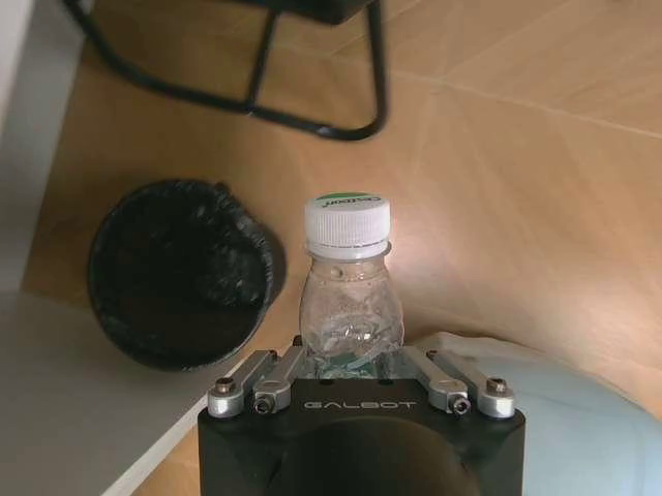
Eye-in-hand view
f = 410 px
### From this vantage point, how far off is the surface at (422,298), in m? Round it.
About 0.79 m.

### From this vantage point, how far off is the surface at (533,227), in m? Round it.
About 0.77 m.

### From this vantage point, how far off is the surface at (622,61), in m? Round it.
About 0.73 m.

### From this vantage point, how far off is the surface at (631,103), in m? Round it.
About 0.74 m.

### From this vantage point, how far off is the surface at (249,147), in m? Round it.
About 0.79 m.

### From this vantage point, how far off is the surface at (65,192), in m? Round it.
About 0.82 m.

